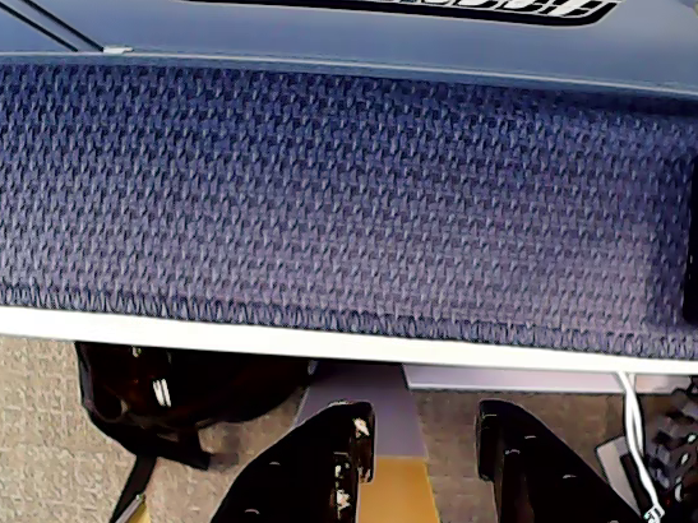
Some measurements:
1. Distance of the blue fabric strip @ <346, 186> from the lens? Answer in cm. Leave out the unit.
26.3
2. Estimate depth: the spot at pixel <412, 336>. Answer in cm. Leave out the unit.
26.7
3. How long would a straight line from the blue fabric strip @ <346, 186> to the spot at pixel <412, 336> be? Answer in cm. Leave out the unit.
5.2
